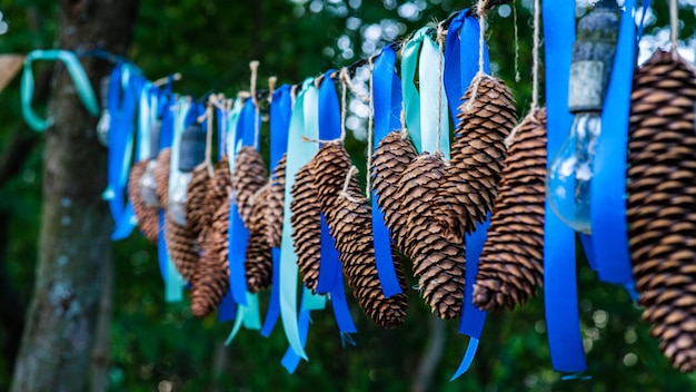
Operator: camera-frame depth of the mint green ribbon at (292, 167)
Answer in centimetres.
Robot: 98.3 cm.
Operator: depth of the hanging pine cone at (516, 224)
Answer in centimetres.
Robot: 67.5 cm.
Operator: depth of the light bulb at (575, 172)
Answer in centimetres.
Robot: 66.9 cm.
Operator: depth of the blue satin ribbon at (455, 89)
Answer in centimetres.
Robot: 84.9 cm.
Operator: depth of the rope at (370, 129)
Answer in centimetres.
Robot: 91.4 cm.
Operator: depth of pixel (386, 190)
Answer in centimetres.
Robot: 79.2 cm.
